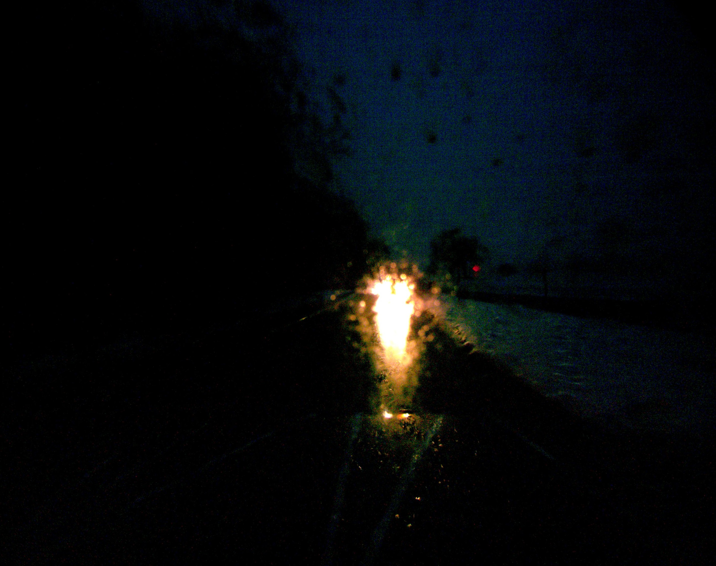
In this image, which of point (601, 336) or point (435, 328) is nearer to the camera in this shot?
point (601, 336)

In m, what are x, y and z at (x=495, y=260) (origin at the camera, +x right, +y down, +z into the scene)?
(13.87, -2.60, 25.62)

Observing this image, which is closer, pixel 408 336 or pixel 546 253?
pixel 408 336

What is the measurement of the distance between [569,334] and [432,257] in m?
48.3

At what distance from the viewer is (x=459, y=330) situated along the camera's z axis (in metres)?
7.28

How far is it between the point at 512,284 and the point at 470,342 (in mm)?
24228

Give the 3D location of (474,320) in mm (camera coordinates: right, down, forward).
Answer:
(3867, 1169, 8448)

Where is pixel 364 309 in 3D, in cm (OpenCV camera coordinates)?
(30, 138, 1484)

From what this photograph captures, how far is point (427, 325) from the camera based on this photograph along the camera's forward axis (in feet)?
29.4

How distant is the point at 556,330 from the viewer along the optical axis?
6.27m

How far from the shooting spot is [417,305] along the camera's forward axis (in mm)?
15441

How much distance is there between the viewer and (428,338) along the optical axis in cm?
714

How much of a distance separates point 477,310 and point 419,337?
189 inches

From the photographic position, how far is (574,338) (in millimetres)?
5521

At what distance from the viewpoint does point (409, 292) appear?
2785 centimetres

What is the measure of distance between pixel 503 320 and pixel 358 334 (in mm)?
4726

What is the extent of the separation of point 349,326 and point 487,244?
2186 cm

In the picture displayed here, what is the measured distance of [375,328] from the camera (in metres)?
9.07

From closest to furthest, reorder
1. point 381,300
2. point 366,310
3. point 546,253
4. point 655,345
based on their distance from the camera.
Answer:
point 655,345 → point 546,253 → point 366,310 → point 381,300

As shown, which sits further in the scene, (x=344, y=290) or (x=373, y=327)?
(x=344, y=290)

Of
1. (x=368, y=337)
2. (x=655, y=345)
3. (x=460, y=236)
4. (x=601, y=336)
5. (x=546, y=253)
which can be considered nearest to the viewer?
(x=655, y=345)

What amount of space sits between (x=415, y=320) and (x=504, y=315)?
3.15 m

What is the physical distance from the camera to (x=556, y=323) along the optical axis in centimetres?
726
